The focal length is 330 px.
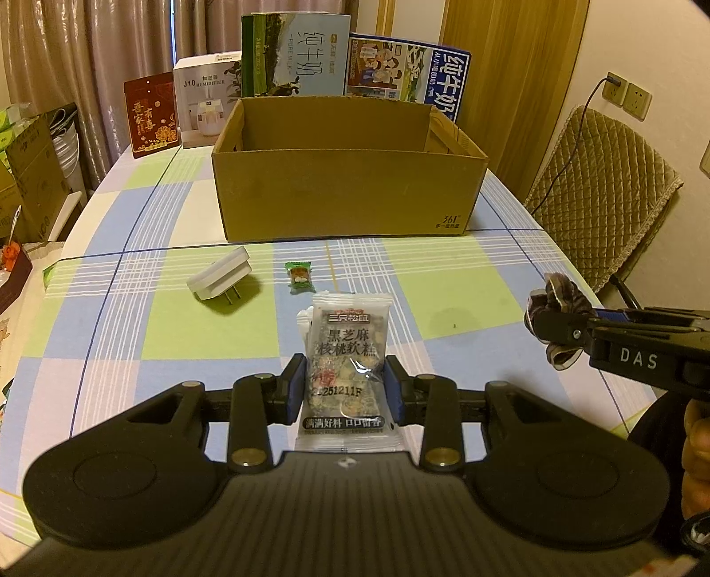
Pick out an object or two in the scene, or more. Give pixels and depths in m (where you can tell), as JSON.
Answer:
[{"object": "white plug adapter", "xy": [221, 280], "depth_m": 0.317}, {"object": "red packet", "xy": [151, 116], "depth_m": 0.528}, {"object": "white humidifier box", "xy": [207, 107], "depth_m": 0.549}, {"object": "small green-wrapped candy", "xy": [300, 276], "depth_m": 0.374}, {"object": "checked tabletop", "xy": [444, 284], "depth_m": 0.402}, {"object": "clear snack packet", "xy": [349, 351]}]

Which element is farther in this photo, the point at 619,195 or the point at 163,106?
the point at 619,195

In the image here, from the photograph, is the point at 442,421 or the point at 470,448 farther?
the point at 470,448

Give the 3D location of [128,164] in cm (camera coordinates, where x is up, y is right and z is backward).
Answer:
(24.4, -45.7, -55.2)

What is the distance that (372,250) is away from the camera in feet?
1.426

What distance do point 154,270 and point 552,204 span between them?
3.504 ft

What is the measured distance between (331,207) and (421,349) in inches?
7.90

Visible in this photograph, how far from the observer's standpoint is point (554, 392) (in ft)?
0.976

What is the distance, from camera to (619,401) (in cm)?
28.6

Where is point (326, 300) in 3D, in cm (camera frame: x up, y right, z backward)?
(-1.0, -1.0, -16.8)

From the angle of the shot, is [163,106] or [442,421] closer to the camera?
[442,421]

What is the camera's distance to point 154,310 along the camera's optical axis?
0.333 m

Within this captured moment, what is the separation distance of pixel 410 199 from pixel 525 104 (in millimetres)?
757

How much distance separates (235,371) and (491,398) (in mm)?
262

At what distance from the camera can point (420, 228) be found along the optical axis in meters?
0.450

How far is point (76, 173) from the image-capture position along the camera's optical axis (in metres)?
1.151

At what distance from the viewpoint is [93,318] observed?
310 millimetres

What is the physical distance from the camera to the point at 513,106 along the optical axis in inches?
31.70
